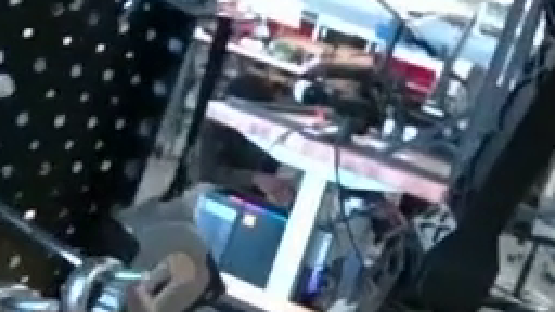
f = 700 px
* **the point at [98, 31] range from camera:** 36 cm
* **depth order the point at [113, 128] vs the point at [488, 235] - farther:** the point at [488, 235]
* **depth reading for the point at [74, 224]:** 40 cm
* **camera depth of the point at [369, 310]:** 58 cm
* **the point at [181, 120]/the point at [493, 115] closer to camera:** the point at [181, 120]
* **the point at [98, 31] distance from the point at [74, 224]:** 11 cm
